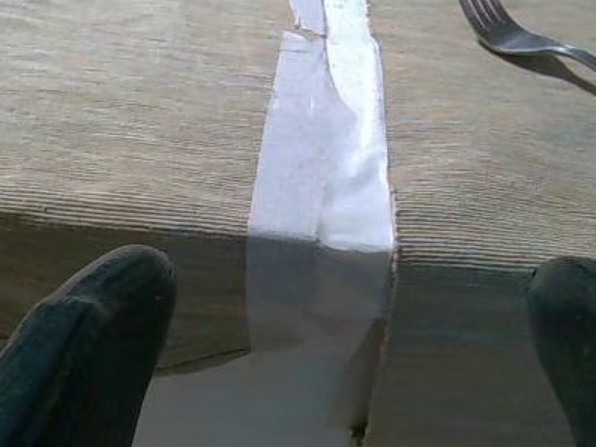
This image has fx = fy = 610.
Operator: Give the depth of the point at (x=542, y=80) relative to the camera. No need to be exact. Answer in a sentence.
Robot: It's roughly 26 cm from the lens.
Operator: depth of the point at (x=320, y=267)
No need to be exact. Tell me briefly.
Robot: 19 cm, roughly.
Operator: what is distance of the point at (x=8, y=50) to the camera
No need to be exact. Answer in a sentence.
Robot: Its depth is about 25 cm.
Operator: Range to the point at (x=563, y=53)? No need to be exact. Tell me briefly.
Robot: About 28 cm from the camera.
Operator: how far is it the point at (x=171, y=102) to the point at (x=84, y=359)
No need to be exact. Answer in a sentence.
Robot: I get 17 cm.
Operator: Is the point at (x=494, y=155) nearer the camera than the point at (x=84, y=359) is?
Robot: Nope.
Operator: Quick one: depth of the point at (x=171, y=102)? No need to be exact. Answer in a sentence.
Robot: I'd say 23 cm.
